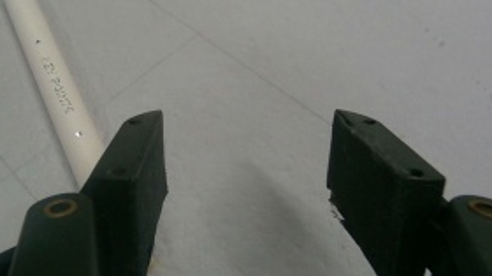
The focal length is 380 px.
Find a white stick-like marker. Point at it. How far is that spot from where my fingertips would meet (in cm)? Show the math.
Where the fingertips would meet: pixel (243, 141), depth ~ 11.2 cm
White stick-like marker: pixel (72, 123), depth ~ 12.9 cm
Forward = object depth - fingertip depth = 12.9 - 11.2 = 1.7 cm
Right of the fingertips ~ -5.6 cm
Down from the fingertips ~ -0.5 cm
Distance = sqrt(forward**2 + right**2 + down**2) = sqrt(1.7**2 + (-5.6)**2 + (-0.5)**2) = 5.9 cm
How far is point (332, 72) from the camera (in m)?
0.159
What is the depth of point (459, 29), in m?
0.175
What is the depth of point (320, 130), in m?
0.143
